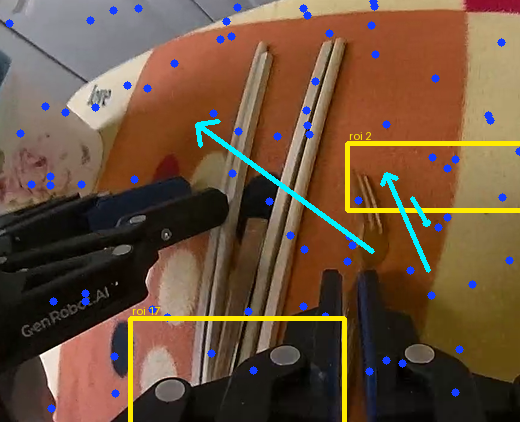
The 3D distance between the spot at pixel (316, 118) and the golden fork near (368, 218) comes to 5.8 cm.
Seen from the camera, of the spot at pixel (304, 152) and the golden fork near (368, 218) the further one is the spot at pixel (304, 152).
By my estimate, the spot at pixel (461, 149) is 12.9 cm from the camera.
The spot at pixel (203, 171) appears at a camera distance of 21.3 cm.
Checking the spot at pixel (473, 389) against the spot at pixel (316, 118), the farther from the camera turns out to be the spot at pixel (316, 118).
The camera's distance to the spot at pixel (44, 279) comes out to 10.7 cm.
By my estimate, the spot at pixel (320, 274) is 15.0 cm from the camera.
